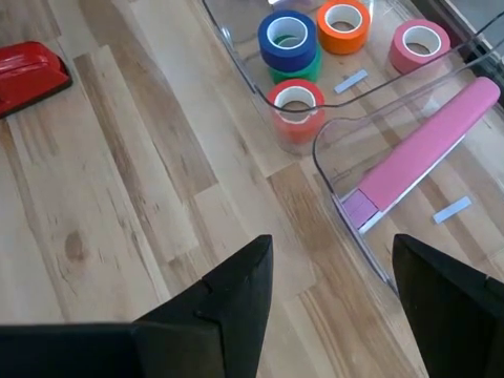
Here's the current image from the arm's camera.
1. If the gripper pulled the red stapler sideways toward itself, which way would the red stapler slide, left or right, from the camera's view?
right
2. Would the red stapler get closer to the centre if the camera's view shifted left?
yes
